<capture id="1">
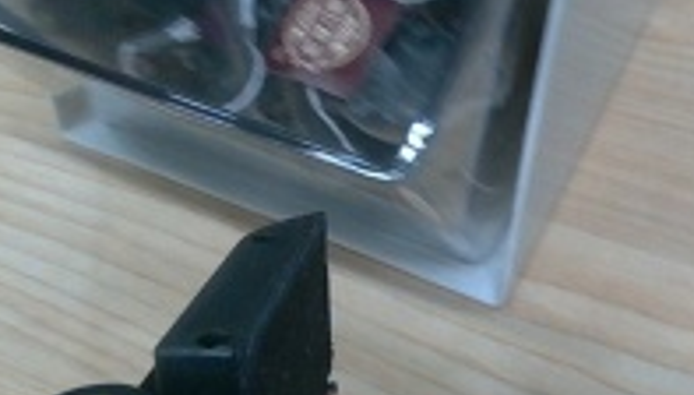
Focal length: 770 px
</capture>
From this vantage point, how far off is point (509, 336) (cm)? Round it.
17 centimetres
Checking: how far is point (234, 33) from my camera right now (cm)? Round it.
14 centimetres
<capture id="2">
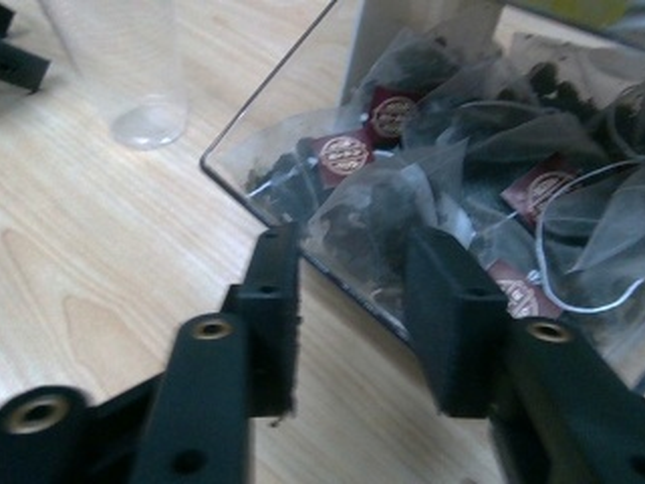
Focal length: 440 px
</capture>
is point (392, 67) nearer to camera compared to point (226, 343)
no
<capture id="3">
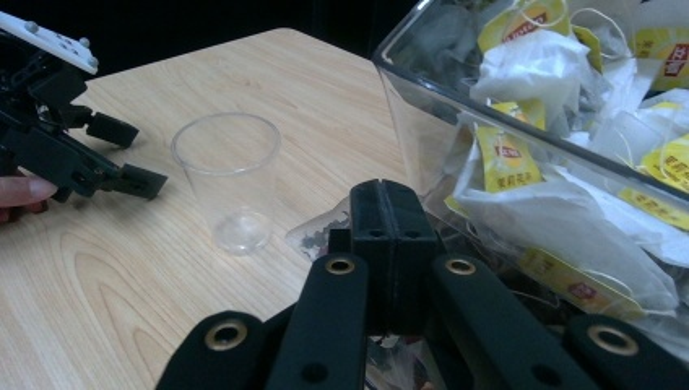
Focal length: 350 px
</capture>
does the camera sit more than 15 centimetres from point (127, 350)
yes
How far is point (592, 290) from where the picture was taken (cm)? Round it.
10 centimetres
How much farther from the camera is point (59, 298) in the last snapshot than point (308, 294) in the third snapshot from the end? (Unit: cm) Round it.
15 centimetres
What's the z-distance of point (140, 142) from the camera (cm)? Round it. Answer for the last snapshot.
37 centimetres
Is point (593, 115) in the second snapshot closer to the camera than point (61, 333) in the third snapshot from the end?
yes
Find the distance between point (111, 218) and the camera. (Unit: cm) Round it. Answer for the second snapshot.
22 centimetres
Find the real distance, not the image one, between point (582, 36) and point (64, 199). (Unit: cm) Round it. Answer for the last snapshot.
35 centimetres
